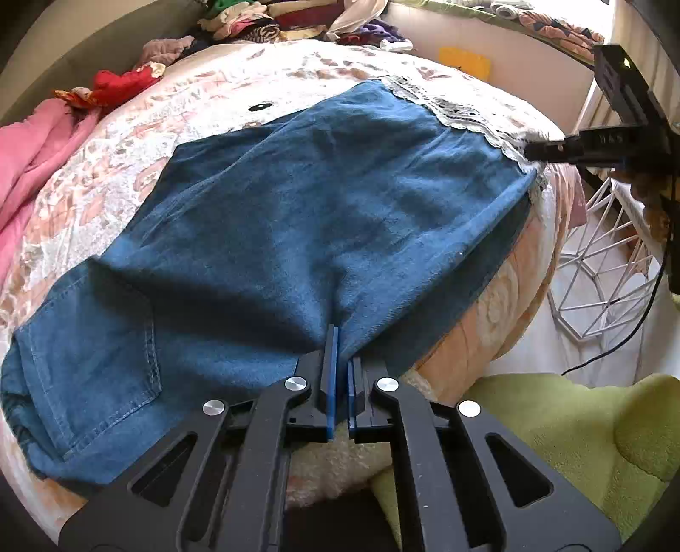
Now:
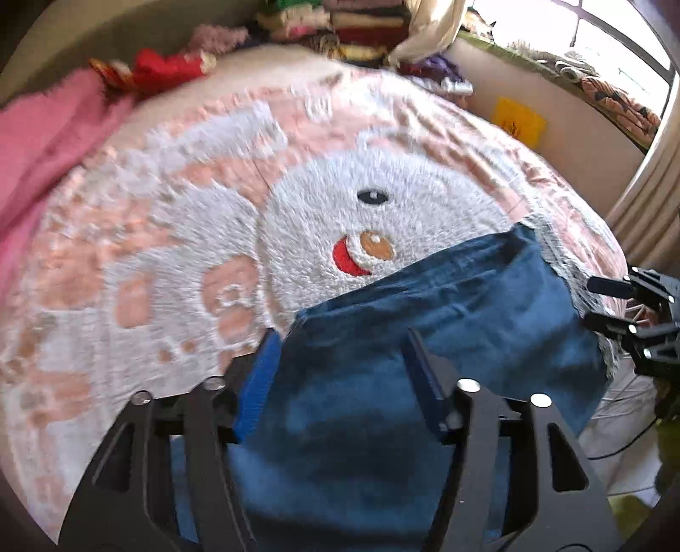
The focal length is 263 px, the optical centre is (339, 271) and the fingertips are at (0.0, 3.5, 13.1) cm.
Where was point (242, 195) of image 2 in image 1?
[170, 132]
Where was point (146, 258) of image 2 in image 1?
[105, 184]
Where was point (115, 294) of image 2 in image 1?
[82, 212]
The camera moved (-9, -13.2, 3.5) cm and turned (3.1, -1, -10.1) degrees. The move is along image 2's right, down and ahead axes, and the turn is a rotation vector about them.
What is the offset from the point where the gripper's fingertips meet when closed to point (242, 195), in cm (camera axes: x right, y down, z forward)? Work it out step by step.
In image 1: (170, 132)
Lens distortion: too large to triangulate
Estimated depth ≈ 23.5 cm
Right of the camera ≈ -9.3 cm
Down from the camera ≈ -7.3 cm
From the fingertips = (right, down, depth) - fingertips = (-9.3, -7.3, 23.5) - (0.0, 3.5, 13.1) = (-9.3, -10.8, 10.4) cm
Would the fingertips close on that exact spot? no
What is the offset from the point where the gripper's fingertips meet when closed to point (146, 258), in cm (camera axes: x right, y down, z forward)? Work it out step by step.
In image 1: (105, 184)
Lens distortion: too large to triangulate
Estimated depth ≈ 18.7 cm
Right of the camera ≈ -17.2 cm
Down from the camera ≈ -1.1 cm
From the fingertips = (right, down, depth) - fingertips = (-17.2, -1.1, 18.7) - (0.0, 3.5, 13.1) = (-17.2, -4.6, 5.6) cm
Would the fingertips close on that exact spot? no
